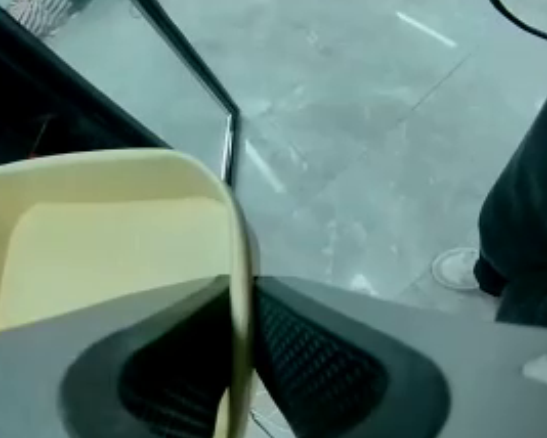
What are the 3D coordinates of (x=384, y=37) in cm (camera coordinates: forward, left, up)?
(110.9, -48.2, 72.1)

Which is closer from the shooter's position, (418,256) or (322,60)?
(418,256)

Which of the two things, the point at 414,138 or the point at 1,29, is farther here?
the point at 414,138

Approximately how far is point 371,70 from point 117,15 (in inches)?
36.89

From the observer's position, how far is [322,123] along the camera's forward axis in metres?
1.110

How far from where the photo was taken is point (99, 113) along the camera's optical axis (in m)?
0.565

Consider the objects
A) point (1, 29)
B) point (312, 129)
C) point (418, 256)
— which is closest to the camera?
point (1, 29)

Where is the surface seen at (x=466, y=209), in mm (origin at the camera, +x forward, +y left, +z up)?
(902, -588, 4)

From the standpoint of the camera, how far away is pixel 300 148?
1.113m

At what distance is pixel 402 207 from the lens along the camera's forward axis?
3.157 feet

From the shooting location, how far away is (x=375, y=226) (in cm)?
97.5

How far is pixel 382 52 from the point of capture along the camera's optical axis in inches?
43.31

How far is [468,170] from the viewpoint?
36.21 inches

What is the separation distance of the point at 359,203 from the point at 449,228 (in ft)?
0.937

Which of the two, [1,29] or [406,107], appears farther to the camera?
[406,107]

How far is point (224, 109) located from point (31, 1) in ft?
2.628

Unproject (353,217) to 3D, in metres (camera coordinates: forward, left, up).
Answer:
(1.002, -0.255, -0.001)

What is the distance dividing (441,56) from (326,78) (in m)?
0.463

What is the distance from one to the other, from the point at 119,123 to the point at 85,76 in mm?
131

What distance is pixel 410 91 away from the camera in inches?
40.53

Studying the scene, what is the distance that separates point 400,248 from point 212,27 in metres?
1.416

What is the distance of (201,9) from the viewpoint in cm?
150.5

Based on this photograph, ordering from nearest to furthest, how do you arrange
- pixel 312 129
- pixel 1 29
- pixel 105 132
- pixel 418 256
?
pixel 1 29 < pixel 105 132 < pixel 418 256 < pixel 312 129
